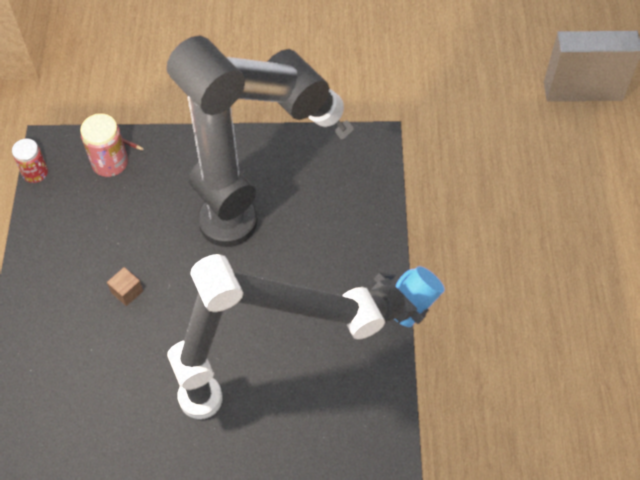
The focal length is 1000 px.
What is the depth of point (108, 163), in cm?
237.6
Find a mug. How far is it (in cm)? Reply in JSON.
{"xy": [420, 289], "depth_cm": 210.9}
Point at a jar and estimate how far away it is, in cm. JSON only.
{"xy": [30, 161], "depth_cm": 234.8}
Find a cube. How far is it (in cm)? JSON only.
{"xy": [125, 286], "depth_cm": 221.1}
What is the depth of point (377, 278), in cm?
211.2
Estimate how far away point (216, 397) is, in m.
2.092
